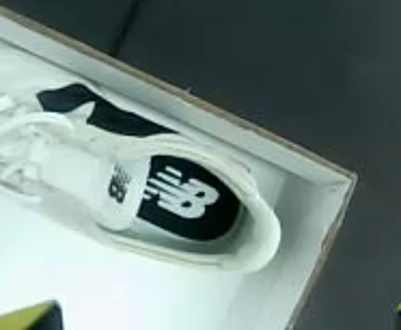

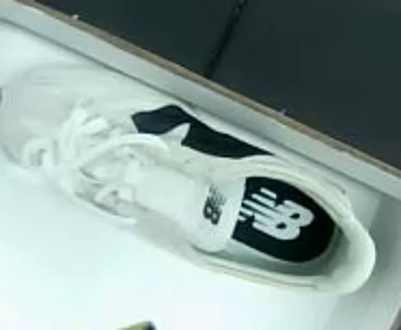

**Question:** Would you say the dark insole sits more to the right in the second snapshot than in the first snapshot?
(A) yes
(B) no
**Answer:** A

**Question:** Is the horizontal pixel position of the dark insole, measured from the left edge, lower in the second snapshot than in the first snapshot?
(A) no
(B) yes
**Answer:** A

